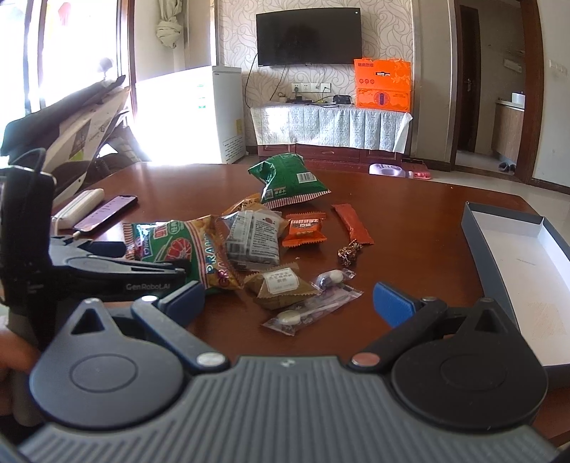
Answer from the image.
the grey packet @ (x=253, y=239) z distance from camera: 12.4 inches.
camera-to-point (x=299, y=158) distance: 18.7 inches.
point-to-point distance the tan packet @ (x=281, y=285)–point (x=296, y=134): 75.5 inches.
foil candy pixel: (x=349, y=253)
